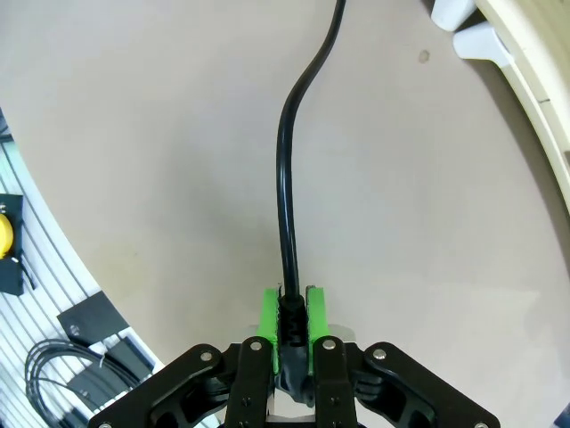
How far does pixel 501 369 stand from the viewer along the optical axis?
11.42 inches

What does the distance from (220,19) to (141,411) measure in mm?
277

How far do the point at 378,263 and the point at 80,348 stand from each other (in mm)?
394

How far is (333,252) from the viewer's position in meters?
0.26

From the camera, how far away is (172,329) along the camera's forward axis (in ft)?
0.80

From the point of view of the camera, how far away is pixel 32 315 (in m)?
0.36

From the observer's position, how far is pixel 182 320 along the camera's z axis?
246 mm

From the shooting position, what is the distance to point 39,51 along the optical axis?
0.21m

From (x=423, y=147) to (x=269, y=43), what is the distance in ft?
0.52

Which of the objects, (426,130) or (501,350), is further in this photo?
(501,350)

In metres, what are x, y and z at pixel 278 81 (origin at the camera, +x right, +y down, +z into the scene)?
(-0.006, -0.112, 0.243)

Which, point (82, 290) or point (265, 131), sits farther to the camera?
point (82, 290)

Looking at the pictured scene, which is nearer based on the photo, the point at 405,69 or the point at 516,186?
the point at 405,69

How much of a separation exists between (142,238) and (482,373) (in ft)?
1.22

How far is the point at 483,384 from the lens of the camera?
0.29 m

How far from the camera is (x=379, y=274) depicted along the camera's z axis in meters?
0.26

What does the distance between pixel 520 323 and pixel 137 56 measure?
0.48 meters

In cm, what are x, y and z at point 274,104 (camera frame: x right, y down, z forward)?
(-0.9, -9.2, 24.4)

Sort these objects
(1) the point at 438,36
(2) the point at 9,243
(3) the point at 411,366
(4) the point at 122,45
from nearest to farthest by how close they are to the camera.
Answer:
(3) the point at 411,366, (4) the point at 122,45, (1) the point at 438,36, (2) the point at 9,243

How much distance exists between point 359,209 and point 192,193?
5.24 inches

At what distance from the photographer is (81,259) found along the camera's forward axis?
0.760 feet

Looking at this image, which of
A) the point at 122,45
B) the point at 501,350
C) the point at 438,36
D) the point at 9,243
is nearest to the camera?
the point at 122,45

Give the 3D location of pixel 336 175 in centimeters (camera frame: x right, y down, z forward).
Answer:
(4.0, -3.6, 25.3)
